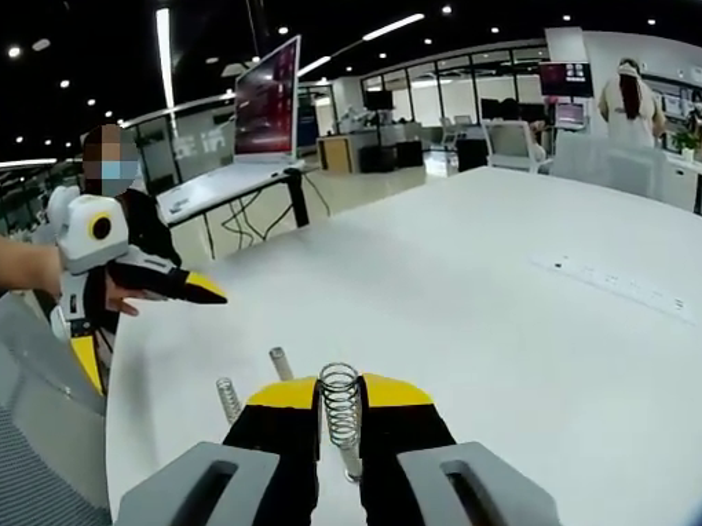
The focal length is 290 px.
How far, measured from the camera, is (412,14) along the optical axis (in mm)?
3248

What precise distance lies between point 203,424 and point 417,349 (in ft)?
0.71

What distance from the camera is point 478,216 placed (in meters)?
0.56

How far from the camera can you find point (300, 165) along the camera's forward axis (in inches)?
19.06

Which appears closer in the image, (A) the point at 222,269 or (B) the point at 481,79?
(A) the point at 222,269

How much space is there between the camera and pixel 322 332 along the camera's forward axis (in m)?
0.32

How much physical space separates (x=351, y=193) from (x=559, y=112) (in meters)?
3.03

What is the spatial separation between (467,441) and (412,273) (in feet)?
0.86

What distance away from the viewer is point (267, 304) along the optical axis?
0.38m

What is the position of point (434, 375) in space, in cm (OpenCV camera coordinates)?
(7.5, 10.1, 24.2)

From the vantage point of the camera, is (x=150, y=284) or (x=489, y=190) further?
(x=489, y=190)

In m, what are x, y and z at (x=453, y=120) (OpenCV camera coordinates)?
(2.138, -2.865, 5.203)

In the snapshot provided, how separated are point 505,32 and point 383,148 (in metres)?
3.60

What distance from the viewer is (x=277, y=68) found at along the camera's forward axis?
462mm

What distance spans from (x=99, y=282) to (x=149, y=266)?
2.32 inches

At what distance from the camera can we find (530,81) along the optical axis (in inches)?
158.81

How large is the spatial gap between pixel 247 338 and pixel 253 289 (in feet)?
0.38

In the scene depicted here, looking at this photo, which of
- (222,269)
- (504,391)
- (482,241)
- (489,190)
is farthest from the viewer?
(489,190)

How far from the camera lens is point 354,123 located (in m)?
5.19

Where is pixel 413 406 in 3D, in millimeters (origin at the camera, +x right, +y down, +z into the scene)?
(20, 46, 83)

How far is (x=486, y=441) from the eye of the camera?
0.17 m

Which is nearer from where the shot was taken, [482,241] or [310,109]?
[482,241]

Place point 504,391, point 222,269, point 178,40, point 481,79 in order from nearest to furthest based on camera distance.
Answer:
point 504,391
point 222,269
point 178,40
point 481,79
